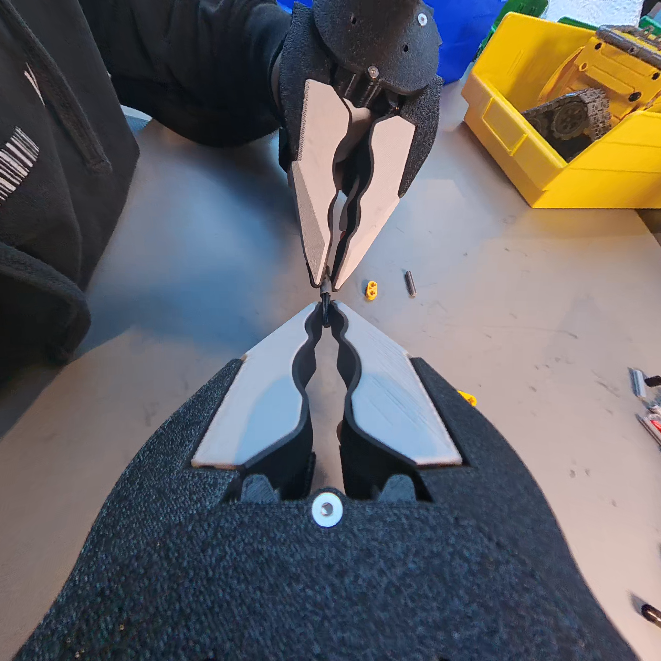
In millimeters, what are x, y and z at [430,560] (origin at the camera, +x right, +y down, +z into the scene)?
(16, 38, 45)

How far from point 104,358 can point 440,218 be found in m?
0.298

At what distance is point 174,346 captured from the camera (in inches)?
6.65

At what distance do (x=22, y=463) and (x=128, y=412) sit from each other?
0.146 feet

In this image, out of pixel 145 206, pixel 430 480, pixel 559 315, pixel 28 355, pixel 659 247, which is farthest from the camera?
pixel 659 247

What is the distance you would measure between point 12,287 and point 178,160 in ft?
0.610

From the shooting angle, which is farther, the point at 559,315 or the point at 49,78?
the point at 559,315

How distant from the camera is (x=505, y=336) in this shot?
0.220 m

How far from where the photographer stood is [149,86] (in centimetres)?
25.0

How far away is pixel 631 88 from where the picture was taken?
279 millimetres

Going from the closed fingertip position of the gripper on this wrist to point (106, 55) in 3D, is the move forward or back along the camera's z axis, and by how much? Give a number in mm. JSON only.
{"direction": "forward", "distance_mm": 77}

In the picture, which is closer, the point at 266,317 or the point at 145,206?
the point at 266,317

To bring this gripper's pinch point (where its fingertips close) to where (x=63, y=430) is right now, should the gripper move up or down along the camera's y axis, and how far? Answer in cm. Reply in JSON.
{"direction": "down", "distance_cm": 6.5}

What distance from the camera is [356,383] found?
9.3 cm

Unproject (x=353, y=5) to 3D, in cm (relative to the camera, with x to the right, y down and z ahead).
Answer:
(1.2, -16.3, 13.9)

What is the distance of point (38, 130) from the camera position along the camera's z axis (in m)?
0.133

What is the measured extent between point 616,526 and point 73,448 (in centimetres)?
30.2

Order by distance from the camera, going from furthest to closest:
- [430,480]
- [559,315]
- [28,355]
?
[559,315]
[28,355]
[430,480]

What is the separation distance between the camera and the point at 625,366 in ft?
0.745

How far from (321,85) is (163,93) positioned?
20.5 centimetres

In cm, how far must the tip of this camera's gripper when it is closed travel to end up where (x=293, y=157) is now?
7.7

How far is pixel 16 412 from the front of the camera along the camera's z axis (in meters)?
0.139

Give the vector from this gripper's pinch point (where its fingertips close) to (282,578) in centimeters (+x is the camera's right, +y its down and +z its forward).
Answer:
(-0.8, 5.3, -10.9)

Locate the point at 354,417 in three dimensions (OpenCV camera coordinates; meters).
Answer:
(0.007, 0.023, 0.074)

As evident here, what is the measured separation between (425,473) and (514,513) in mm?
17

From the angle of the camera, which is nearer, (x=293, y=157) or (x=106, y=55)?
(x=293, y=157)

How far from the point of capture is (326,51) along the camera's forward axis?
140 millimetres
